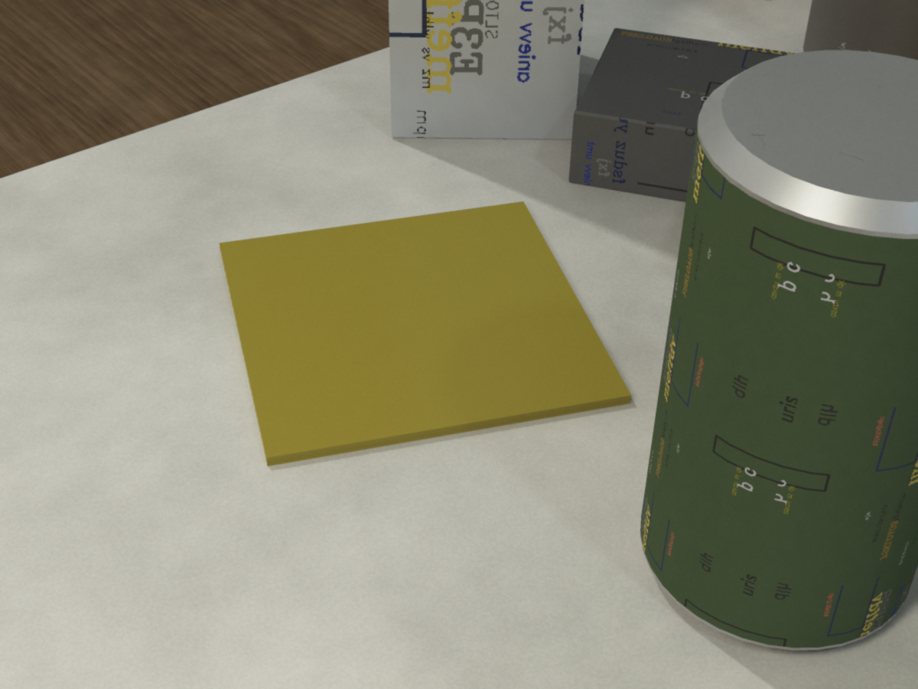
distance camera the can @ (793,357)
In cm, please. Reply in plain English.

That's 25.1 centimeters.

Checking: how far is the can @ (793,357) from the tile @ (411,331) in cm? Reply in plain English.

16.0 centimeters or so.

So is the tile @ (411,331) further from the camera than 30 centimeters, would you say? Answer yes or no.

yes

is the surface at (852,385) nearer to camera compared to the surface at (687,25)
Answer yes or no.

yes

